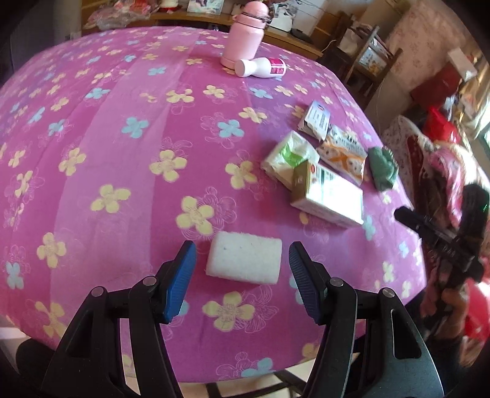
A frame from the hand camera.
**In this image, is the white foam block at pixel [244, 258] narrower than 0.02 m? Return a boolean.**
false

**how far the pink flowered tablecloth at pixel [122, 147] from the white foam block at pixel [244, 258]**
approx. 18.3 cm

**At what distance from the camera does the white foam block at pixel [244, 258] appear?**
approx. 14.1 cm

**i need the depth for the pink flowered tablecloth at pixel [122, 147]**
approx. 18.4 cm

